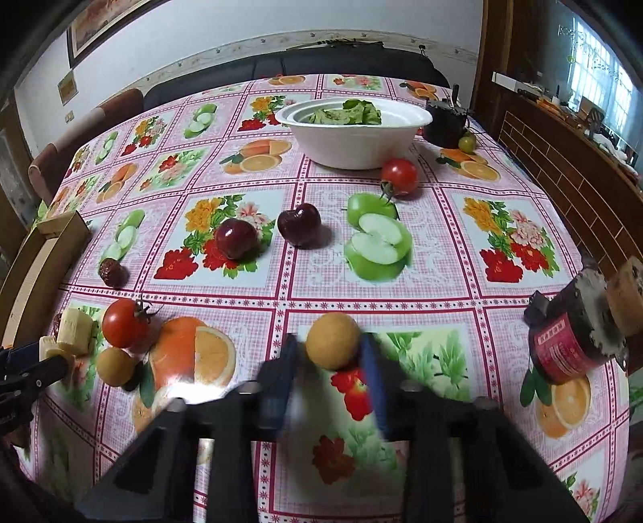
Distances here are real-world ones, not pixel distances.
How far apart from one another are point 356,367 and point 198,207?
19.2 cm

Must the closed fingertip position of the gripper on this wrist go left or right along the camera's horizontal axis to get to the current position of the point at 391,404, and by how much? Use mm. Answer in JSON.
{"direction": "right", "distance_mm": 20}

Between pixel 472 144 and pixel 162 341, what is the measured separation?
0.379m

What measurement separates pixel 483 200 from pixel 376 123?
12.8cm

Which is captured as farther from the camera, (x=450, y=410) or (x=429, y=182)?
(x=429, y=182)

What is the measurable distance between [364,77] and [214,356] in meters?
0.475

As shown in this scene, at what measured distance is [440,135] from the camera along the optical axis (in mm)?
253

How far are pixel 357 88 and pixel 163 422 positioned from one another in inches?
18.12

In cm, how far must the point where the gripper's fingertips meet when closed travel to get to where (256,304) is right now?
5.1

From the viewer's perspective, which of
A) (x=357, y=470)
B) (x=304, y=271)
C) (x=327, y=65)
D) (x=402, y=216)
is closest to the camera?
(x=357, y=470)

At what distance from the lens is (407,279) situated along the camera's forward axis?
152mm

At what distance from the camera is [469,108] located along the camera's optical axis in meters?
1.052

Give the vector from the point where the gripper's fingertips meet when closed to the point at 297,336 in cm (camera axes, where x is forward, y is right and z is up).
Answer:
(0.3, -1.8, 0.4)

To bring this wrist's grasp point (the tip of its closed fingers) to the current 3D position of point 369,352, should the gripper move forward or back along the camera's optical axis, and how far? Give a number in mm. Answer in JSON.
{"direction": "back", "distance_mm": 23}

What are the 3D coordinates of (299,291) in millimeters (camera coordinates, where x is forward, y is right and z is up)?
(150, -17, -9)

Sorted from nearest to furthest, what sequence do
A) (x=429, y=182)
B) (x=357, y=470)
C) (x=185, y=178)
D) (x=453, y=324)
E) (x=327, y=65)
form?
1. (x=357, y=470)
2. (x=453, y=324)
3. (x=429, y=182)
4. (x=185, y=178)
5. (x=327, y=65)

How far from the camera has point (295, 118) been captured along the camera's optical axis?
0.207 m

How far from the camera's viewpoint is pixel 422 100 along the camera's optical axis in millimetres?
326

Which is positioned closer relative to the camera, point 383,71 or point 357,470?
point 357,470

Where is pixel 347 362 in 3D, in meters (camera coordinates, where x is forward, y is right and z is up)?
(0.114, 0.010, -0.041)

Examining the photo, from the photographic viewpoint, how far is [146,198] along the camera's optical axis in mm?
221

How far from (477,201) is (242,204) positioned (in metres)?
0.212

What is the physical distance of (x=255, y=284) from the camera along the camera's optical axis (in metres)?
0.153

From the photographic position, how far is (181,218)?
0.639 ft

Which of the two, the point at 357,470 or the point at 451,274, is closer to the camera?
the point at 357,470

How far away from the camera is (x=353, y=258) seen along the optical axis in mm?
163

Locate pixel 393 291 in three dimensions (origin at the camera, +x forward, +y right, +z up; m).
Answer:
(0.147, 0.040, -0.009)
